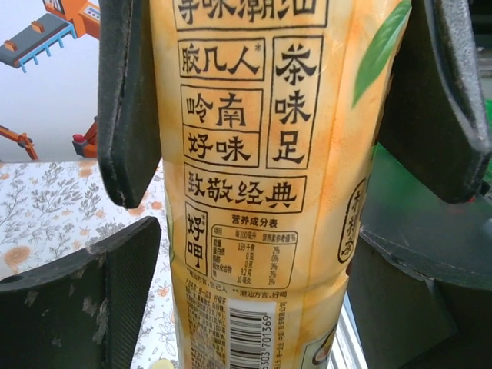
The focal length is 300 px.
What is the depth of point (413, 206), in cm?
62.6
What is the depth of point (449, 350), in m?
0.071
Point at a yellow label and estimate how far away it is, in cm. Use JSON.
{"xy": [267, 142], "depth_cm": 5.8}
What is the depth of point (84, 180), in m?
0.640
